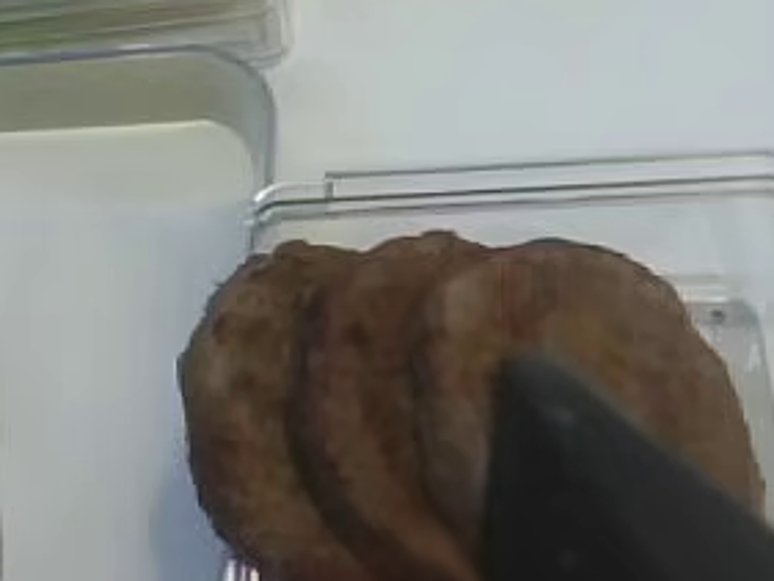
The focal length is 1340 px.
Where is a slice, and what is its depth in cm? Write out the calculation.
Position in the image: (356, 447)
Edges: (385, 578), (391, 240)
Apparent size = sqrt((391 - 385)^2 + (578 - 240)^2) = 338 px
True size ≈ 7.6 cm
Distance from the camera = focal length * true size / apparent size = 1340 * 7.6 / 338 = 30.1 cm
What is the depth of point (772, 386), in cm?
33.7
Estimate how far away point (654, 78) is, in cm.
39.2
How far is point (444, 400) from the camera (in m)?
0.287
